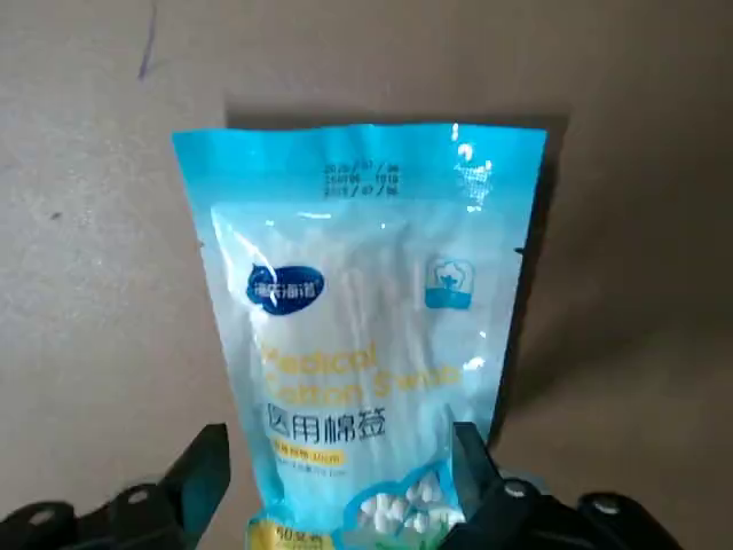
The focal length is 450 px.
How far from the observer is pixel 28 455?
177mm

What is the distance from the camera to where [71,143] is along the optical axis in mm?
121

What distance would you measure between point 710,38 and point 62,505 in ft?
0.600

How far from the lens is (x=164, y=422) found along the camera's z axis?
16.6 cm

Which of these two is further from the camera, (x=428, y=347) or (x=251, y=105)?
(x=428, y=347)

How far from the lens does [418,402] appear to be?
14.6cm

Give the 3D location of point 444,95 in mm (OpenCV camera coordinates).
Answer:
(20, -46, 112)

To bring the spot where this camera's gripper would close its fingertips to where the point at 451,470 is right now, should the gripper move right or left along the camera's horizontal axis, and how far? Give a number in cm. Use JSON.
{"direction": "right", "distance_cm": 3.8}

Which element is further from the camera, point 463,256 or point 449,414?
point 449,414

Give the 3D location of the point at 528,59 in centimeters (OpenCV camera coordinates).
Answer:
(3.9, -5.3, 10.8)

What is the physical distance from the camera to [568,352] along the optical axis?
146 mm

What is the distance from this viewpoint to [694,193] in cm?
12.1

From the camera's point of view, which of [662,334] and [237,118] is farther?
[662,334]

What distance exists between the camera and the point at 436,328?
0.447 ft

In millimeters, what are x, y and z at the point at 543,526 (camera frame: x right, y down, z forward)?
(36, 51, 90)

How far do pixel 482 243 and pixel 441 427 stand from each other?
6.7 cm

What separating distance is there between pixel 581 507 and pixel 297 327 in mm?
85

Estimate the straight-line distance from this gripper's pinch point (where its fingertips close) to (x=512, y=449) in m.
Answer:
0.065

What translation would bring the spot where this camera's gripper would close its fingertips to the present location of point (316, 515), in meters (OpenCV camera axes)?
(-0.010, 0.031, 0.002)

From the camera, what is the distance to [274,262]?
0.126 m

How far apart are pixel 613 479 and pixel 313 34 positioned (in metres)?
0.187

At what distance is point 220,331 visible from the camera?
0.135 m

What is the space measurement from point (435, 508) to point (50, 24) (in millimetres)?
189

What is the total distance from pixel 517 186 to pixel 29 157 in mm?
134

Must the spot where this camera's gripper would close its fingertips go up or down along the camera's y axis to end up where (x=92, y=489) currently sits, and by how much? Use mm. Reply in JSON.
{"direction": "down", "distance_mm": 35}
